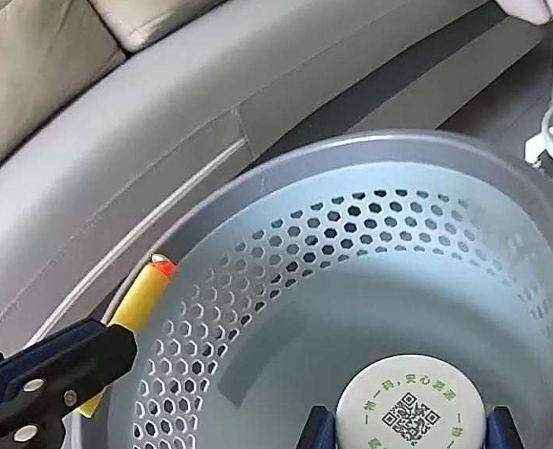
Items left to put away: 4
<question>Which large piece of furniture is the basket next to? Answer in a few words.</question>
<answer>A grey sofa</answer>
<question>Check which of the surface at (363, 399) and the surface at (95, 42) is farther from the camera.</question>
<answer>surface at (95, 42)</answer>
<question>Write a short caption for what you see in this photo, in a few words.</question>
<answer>Gripper over a plastic basket</answer>
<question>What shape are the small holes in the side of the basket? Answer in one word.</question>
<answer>Hexagonal</answer>
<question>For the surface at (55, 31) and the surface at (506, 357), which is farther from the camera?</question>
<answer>surface at (55, 31)</answer>
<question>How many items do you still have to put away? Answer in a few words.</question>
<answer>4 items</answer>
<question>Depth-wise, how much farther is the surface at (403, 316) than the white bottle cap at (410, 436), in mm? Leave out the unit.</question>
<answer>233</answer>
